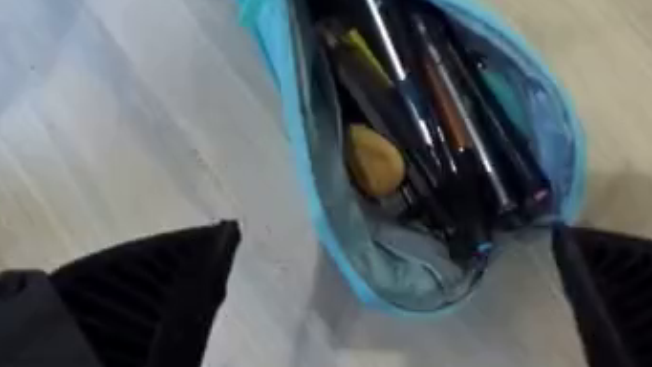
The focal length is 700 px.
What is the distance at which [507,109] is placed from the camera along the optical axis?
0.337 metres

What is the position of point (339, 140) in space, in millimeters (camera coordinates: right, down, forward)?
(7, -21, 339)

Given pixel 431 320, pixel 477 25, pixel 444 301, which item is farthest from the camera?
pixel 431 320

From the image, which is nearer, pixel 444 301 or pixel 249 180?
pixel 444 301

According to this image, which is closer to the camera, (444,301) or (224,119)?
(444,301)

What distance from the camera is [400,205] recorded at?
14.13 inches

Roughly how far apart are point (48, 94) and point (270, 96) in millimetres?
136

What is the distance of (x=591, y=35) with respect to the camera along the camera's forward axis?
0.358 m

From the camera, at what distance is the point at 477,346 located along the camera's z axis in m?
0.374

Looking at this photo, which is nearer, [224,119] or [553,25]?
[553,25]

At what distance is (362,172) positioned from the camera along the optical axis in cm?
36.0

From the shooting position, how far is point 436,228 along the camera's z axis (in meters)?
0.350

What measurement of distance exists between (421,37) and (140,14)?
0.567 feet

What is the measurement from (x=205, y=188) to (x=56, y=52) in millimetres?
122

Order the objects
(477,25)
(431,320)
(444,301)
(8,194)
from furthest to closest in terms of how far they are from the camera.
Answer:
1. (8,194)
2. (431,320)
3. (444,301)
4. (477,25)

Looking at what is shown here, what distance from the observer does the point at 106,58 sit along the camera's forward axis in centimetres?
42.2

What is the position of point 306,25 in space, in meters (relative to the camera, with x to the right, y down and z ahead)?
(-0.008, -0.073, 0.326)

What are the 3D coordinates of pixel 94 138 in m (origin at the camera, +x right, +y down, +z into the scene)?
(-0.135, -0.027, 0.424)

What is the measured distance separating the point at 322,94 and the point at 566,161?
4.62 inches

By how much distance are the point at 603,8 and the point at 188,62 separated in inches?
9.12

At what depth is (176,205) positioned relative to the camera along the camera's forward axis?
0.413 metres

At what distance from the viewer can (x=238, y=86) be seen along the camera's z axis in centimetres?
40.4
